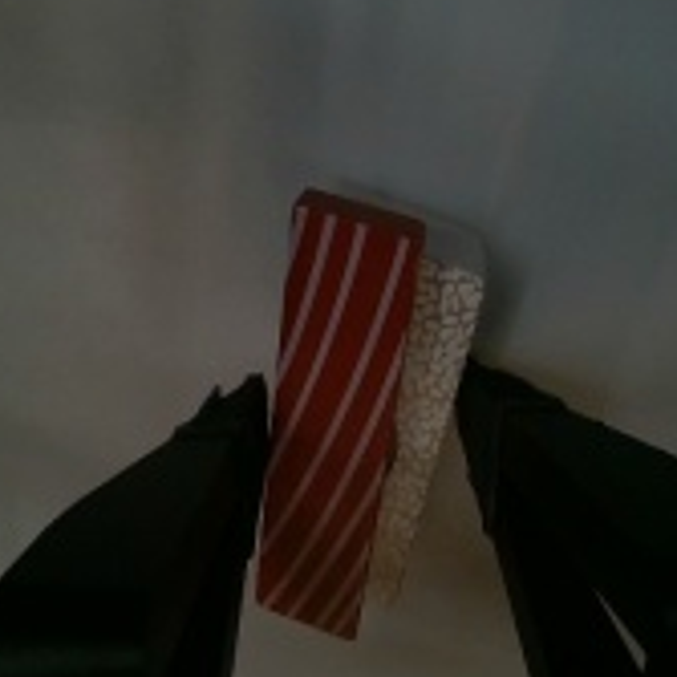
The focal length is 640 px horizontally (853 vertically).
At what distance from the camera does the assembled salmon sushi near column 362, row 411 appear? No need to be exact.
About 0.13 metres.
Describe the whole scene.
A toy salmon sushi, made of a red piece with pale stripes against a white piece with a rice-like pattern, sits between two dark gripper fingers. The background is a plain, blurry greyish surface, and the lighting is dim.
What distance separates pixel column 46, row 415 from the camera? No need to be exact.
0.19 metres from the camera.
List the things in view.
Red striped block, white crackle-patterned block, two dark gripper fingers, pale surface
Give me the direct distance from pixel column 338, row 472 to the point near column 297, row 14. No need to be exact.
0.08 metres or so.
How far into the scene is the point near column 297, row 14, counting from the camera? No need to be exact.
Roughly 0.14 metres.
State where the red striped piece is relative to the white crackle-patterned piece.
On it, pressed against its face
